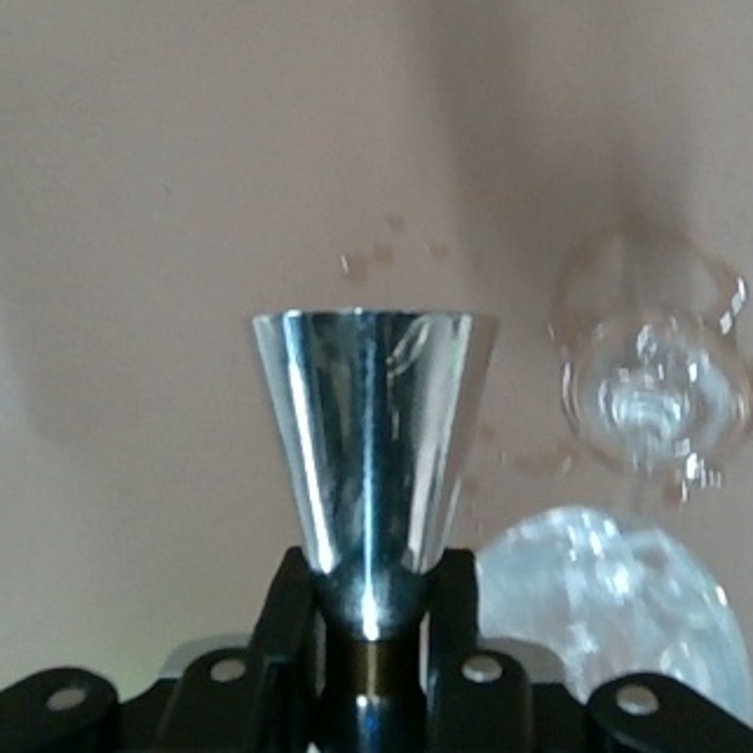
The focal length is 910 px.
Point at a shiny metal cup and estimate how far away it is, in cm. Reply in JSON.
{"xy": [371, 388], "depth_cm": 12.8}
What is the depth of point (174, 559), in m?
0.463
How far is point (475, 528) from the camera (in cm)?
39.0
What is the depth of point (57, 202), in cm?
39.5
